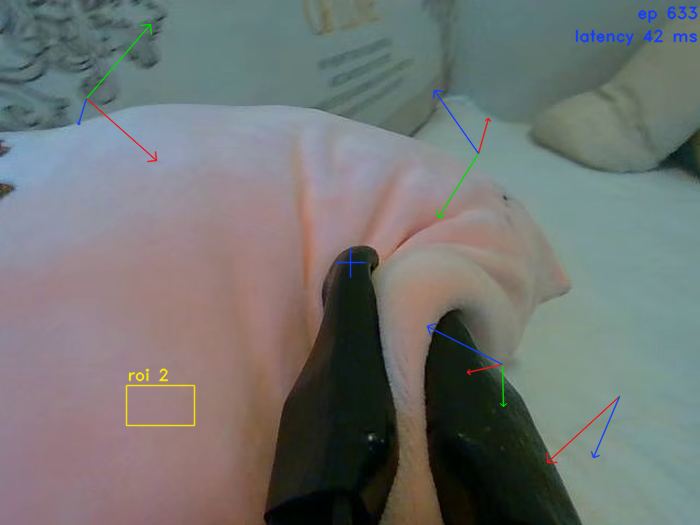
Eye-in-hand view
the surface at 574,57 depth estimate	90.7 cm
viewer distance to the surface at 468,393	6.1 cm
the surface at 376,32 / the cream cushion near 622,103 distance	48.1 cm
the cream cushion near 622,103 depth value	79.8 cm
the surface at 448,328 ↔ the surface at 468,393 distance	1.2 cm
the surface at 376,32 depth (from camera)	65.0 cm
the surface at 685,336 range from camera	47.1 cm
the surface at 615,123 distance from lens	79.8 cm
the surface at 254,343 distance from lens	8.3 cm
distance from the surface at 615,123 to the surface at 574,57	20.4 cm
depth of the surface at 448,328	7.0 cm
